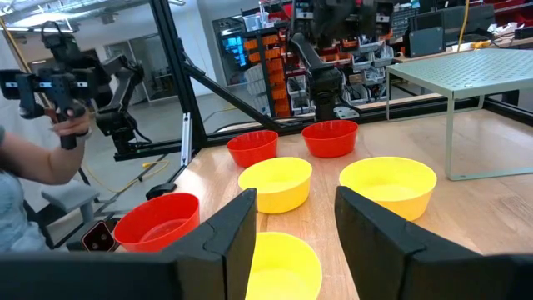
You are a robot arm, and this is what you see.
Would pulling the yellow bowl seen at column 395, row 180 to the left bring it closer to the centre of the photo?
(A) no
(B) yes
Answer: (B) yes
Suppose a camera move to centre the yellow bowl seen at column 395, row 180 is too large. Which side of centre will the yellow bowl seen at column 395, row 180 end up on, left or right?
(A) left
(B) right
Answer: (A) left
